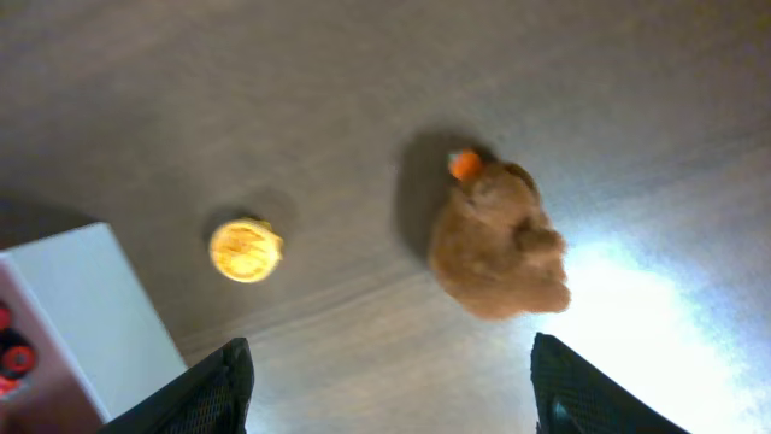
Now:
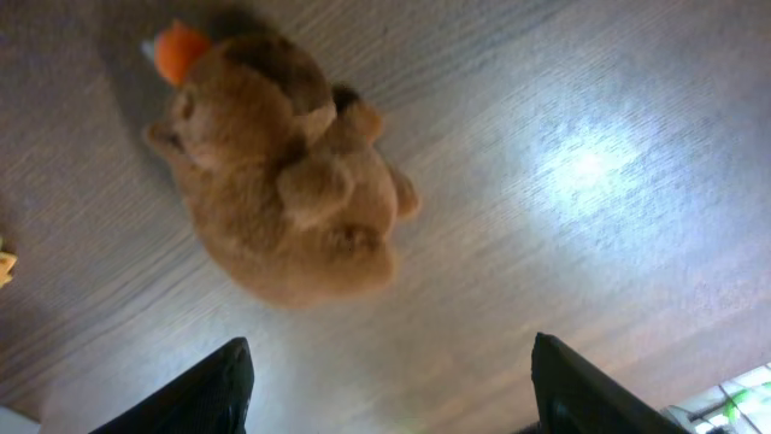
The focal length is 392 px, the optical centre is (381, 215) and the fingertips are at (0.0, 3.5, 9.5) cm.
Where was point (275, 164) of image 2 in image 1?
[518, 227]
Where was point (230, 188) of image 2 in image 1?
[492, 235]
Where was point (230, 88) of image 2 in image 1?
[510, 184]
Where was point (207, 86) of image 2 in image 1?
[497, 181]
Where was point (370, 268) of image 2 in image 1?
[562, 296]
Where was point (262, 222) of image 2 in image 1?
[506, 257]
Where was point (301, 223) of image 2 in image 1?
[532, 262]
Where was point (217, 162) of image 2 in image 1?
[491, 219]
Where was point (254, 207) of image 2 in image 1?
[503, 248]
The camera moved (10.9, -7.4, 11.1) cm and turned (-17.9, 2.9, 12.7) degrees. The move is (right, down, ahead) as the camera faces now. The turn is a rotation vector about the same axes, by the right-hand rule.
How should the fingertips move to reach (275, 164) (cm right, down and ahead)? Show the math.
Same point in image 1: (518, 227)
Lens distortion: small
Without the rotation = (518, 227) rotated by (17.9, -2.9, -12.7) degrees = (488, 73)
Disparity in x = 488 - 275 = 213 px
Pixels from centre = 488 - 381 = 107 px
Depth = (focal length * move right - pixels from centre * move ahead) / disparity = (392 * 10.9 - 107 * 11.1) / 213 = (4272.8 - 1187.7) / 213 = 3085.1 / 213 = 14.5 cm
Right of the camera = (x - centre x) * depth / focal length = (275 - 381) * 14.5 / 392 = -3.9 cm
Down from the camera = (y - centre y) * depth / focal length = (164 - 215) * 14.5 / 392 = -1.9 cm
From the fingertips = (right, down, depth) - fingertips = (-3.9, -1.9, 14.5) - (0.0, 3.5, 9.5) = (-3.9, -5.4, 5.0) cm
Would the fingertips close on that exact spot? no
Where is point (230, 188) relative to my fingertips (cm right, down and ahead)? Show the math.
Same point in image 1: (492, 235)
Lens distortion: small
Without the rotation = (492, 235) rotated by (17.9, -2.9, -12.7) degrees = (463, 88)
Disparity in x = 463 - 230 = 233 px
Pixels from centre = 463 - 381 = 82 px
Depth = (focal length * move right - pixels from centre * move ahead) / disparity = (392 * 10.9 - 82 * 11.1) / 233 = (4272.8 - 910.2) / 233 = 3362.6 / 233 = 14.4 cm
Right of the camera = (x - centre x) * depth / focal length = (230 - 381) * 14.4 / 392 = -5.5 cm
Down from the camera = (y - centre y) * depth / focal length = (188 - 215) * 14.4 / 392 = -1.0 cm
From the fingertips = (right, down, depth) - fingertips = (-5.5, -1.0, 14.4) - (0.0, 3.5, 9.5) = (-5.5, -4.5, 4.9) cm
Would the fingertips close on that exact spot? no
